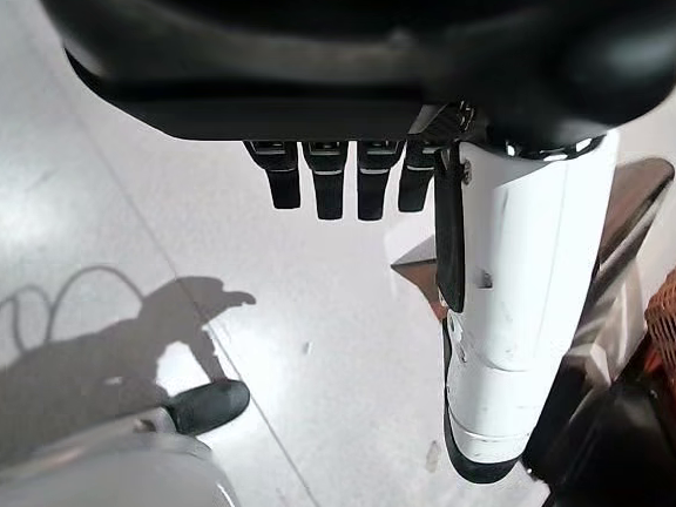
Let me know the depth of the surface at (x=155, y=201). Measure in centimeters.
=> Approximately 56.1 cm
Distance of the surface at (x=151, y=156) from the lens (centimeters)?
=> Approximately 57.1 cm
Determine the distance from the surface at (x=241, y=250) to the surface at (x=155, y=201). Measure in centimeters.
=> Approximately 13.9 cm
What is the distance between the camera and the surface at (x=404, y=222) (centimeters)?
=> Approximately 66.8 cm
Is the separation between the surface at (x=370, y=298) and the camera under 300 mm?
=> No
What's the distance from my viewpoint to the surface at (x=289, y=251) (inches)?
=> Approximately 23.6 in
